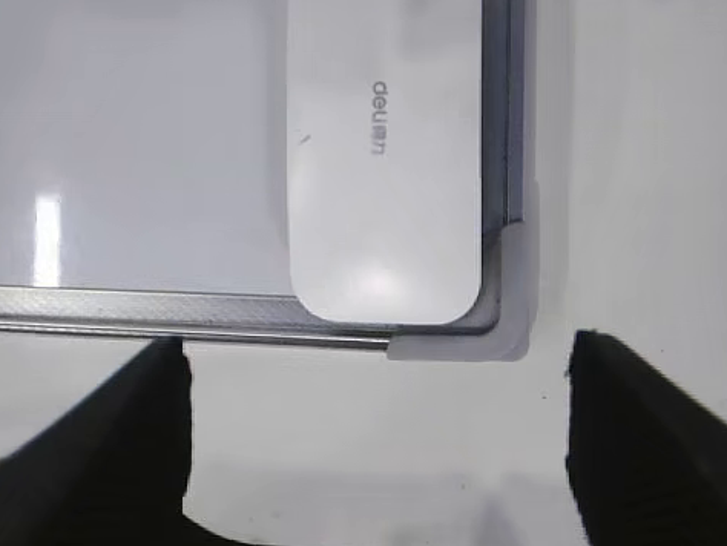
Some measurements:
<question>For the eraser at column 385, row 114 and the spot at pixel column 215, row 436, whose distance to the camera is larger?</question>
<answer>the spot at pixel column 215, row 436</answer>
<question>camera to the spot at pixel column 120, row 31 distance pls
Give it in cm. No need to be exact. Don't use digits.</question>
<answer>twenty-eight centimetres</answer>
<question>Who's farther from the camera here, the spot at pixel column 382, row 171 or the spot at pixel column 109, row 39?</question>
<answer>the spot at pixel column 109, row 39</answer>
